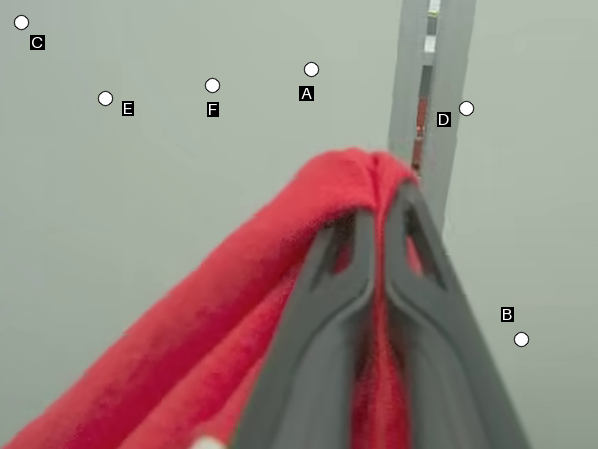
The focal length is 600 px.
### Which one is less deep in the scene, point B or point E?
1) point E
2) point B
1) point E

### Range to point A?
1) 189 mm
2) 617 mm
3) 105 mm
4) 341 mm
2) 617 mm

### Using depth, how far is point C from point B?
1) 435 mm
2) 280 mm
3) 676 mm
3) 676 mm

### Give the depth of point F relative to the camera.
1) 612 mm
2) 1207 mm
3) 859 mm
1) 612 mm

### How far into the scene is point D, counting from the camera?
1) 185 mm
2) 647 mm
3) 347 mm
2) 647 mm

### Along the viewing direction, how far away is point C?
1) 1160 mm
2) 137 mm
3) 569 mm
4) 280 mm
3) 569 mm

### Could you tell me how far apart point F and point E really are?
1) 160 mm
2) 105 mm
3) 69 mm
2) 105 mm

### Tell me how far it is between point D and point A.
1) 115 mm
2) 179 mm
2) 179 mm

